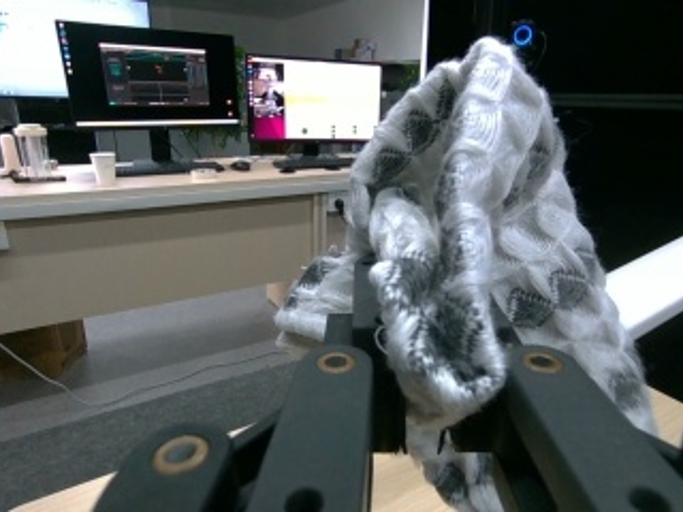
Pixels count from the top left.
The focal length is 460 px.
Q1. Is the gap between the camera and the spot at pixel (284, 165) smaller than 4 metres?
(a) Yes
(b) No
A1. a

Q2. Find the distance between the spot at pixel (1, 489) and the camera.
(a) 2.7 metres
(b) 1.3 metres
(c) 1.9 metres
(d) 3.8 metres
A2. b

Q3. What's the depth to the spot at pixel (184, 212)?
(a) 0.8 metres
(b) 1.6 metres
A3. b

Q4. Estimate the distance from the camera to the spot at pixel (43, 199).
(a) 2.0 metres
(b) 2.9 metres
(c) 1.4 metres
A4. c

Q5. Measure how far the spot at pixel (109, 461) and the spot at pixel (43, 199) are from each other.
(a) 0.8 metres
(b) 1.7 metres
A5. a

